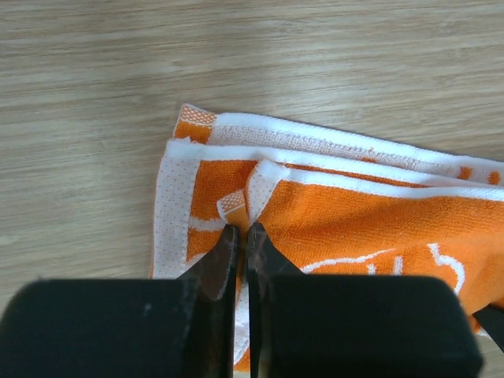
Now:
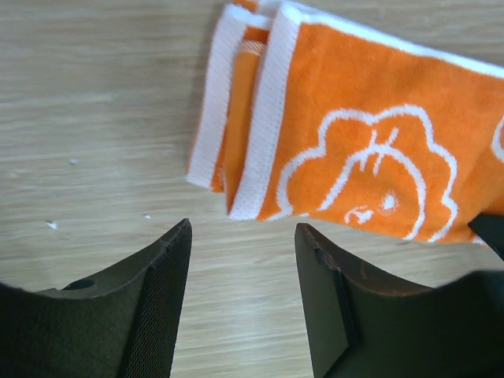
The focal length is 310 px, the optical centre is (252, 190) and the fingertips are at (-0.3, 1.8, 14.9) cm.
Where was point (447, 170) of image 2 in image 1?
[454, 276]
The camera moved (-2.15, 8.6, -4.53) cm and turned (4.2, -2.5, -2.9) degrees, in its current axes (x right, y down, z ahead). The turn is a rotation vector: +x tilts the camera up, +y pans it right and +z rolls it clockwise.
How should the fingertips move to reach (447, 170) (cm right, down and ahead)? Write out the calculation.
Match in image 1: (454, 276)
Lens distortion: small
With the camera's turn undone = (454, 276) rotated by (-4.2, 2.5, 2.9) degrees = (474, 315)
Parallax in y = 315 - 170 = 145 px
Pixels from centre = 315 - 190 = 125 px
Depth = (focal length · move down - pixels from centre · move ahead) / parallax = (310 · 8.6 - 125 · (-4.53)) / 145 = (2666 - (-566.25)) / 145 = 3232.25 / 145 = 22.3 cm
Right of the camera ≈ 14.2 cm
Down from the camera ≈ -1.5 cm
From the fingertips = (right, down, depth) - fingertips = (14.2, -1.5, 22.3) - (-0.3, 1.8, 14.9) = (14.5, -3.3, 7.4) cm
If I closed now, would that point be between the fingertips? no
